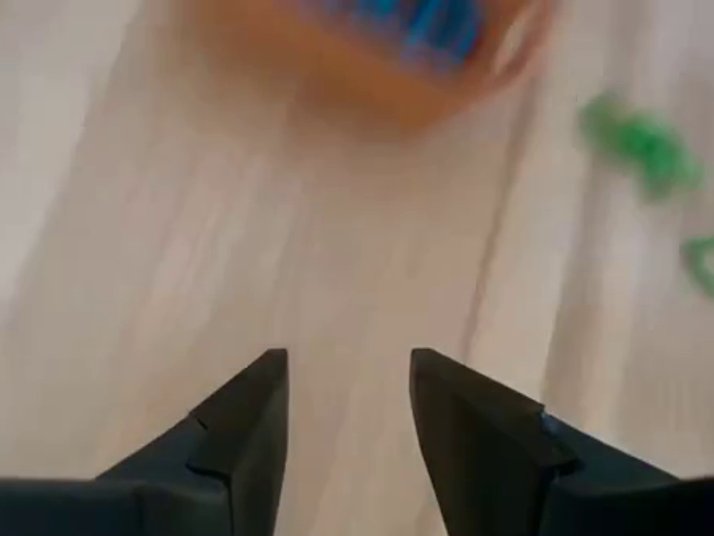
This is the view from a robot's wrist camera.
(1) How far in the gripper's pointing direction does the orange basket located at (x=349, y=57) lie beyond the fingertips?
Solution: Roughly 0.122 m.
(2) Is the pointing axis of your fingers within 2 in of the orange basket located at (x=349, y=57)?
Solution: No.
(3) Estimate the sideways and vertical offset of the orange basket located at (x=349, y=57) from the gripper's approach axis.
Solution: Right by 0.008 m, up by 0.072 m.
